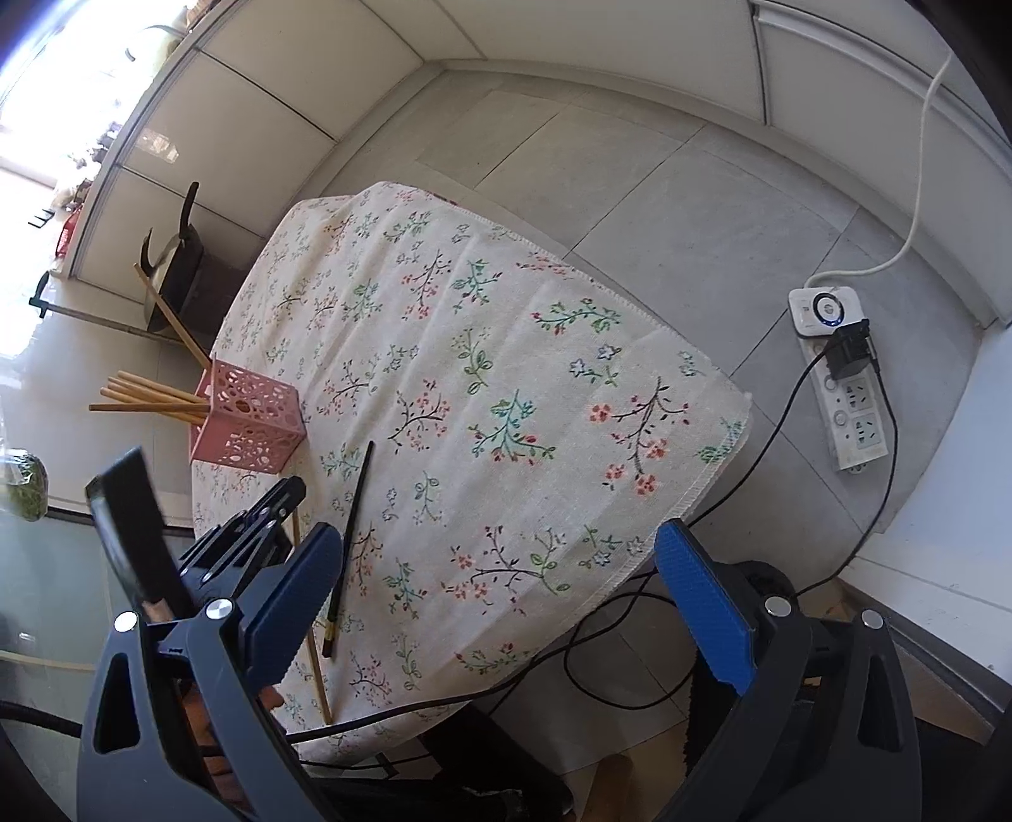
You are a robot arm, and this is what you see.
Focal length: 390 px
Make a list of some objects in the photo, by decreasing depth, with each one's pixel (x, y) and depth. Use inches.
pink plastic basket: [253, 422]; 11.6 in
floral tablecloth: [533, 429]; 8.8 in

